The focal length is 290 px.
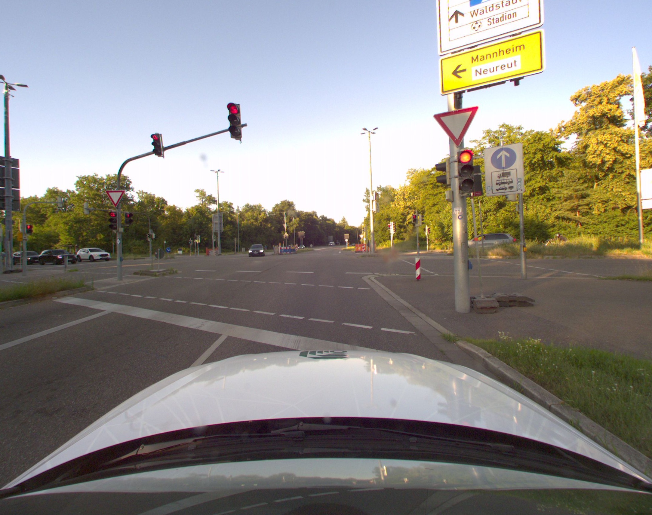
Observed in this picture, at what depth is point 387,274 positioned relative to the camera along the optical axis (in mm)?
12366

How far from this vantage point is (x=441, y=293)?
7.84 m

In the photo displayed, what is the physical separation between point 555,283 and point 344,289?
6.07 meters

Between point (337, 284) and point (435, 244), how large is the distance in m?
39.0

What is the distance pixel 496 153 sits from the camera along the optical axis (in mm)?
5424

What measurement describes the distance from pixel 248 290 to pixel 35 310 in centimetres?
510

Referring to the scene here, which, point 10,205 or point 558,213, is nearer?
point 10,205

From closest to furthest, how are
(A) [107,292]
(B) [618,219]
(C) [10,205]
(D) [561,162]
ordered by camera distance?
(A) [107,292] → (C) [10,205] → (B) [618,219] → (D) [561,162]

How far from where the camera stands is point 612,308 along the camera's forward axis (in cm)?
563

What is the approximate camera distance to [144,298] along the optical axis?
27.2ft

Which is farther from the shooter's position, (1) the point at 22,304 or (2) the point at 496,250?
(2) the point at 496,250

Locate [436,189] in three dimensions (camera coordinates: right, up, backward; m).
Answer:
(19.39, 11.79, -51.14)

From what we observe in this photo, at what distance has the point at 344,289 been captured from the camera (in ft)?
29.8

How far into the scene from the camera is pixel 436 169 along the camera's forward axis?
6.44 metres

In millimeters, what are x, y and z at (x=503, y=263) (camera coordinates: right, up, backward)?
(8836, -271, -14784)

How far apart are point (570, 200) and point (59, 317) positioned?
47.1m

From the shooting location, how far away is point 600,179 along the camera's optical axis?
41750 mm

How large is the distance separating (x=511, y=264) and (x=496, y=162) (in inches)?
420

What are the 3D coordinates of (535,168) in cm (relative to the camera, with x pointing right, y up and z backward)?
(3042, 1281, -4245)

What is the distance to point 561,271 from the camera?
1159 centimetres

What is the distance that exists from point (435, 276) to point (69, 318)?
10711 mm

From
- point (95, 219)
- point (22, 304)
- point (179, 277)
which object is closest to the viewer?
point (22, 304)
